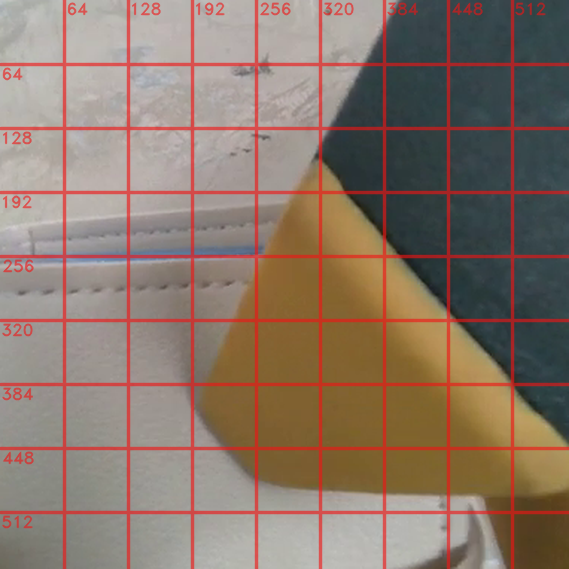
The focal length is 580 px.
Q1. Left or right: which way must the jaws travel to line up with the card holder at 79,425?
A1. left

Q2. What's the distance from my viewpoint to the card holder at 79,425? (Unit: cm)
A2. 6.9

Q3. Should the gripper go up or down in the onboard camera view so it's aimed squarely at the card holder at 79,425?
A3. up

